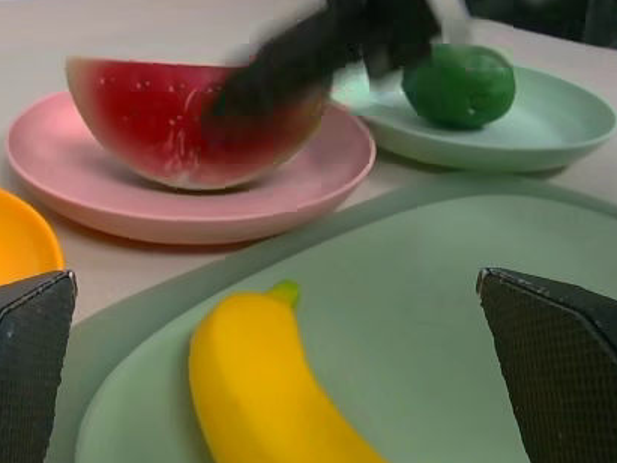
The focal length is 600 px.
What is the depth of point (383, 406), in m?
0.199
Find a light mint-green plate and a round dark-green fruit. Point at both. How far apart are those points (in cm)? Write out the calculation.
Light mint-green plate: at (565, 131), depth: about 39.7 cm
Round dark-green fruit: at (463, 83), depth: about 37.3 cm
Gap across the image: about 8.4 cm
Depth gap = 39.7 - 37.3 = 2.4 cm
Total distance = sqrt(gap across the image^2 + depth gap^2) = sqrt(8.4^2 + 2.4^2) = 8.7 cm
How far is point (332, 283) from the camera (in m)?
0.249
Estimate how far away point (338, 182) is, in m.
0.304
